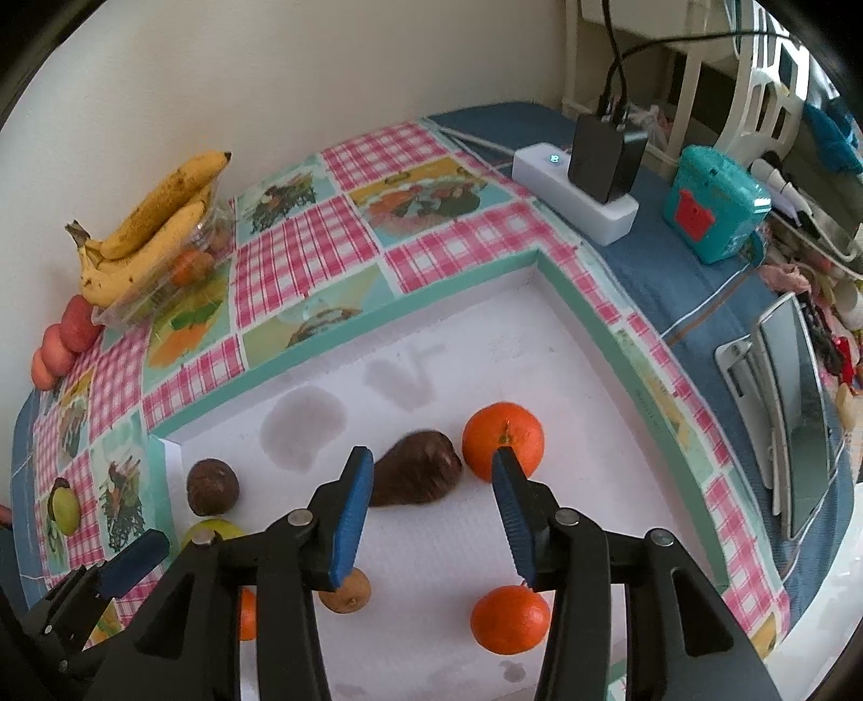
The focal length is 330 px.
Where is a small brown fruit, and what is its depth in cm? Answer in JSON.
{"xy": [355, 592], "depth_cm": 12.6}
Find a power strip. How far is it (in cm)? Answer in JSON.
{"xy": [540, 166], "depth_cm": 23.2}
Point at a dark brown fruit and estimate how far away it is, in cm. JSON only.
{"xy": [211, 483], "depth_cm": 15.0}
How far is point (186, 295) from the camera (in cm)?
25.9
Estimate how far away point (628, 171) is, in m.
0.178
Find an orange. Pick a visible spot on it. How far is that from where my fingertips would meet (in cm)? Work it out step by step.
Where the fingertips would meet: pixel (432, 461), depth ≈ 12.9 cm
Orange: pixel (501, 424), depth ≈ 14.1 cm
Ahead = object depth − fingertip depth = 14.1 − 12.9 = 1.2 cm
Right of the fingertips ≈ 3.0 cm
Down from the fingertips ≈ -1.3 cm
Total distance = √(ahead² + right² + down²) = √(1.2² + 3.0² + (-1.3)²) = 3.5 cm
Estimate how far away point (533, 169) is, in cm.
23.5
